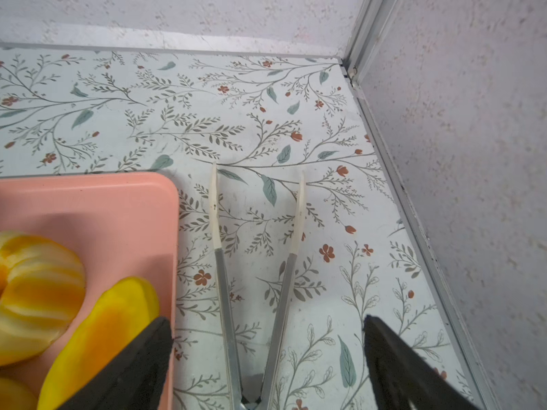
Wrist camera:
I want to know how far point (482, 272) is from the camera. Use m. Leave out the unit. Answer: 0.257
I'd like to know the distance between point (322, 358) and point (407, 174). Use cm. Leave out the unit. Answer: 27.5
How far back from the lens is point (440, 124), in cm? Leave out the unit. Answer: 29.3
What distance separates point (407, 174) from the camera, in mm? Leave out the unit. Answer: 351
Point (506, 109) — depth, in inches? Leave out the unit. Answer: 8.9
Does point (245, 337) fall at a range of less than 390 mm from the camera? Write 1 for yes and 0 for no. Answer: 1
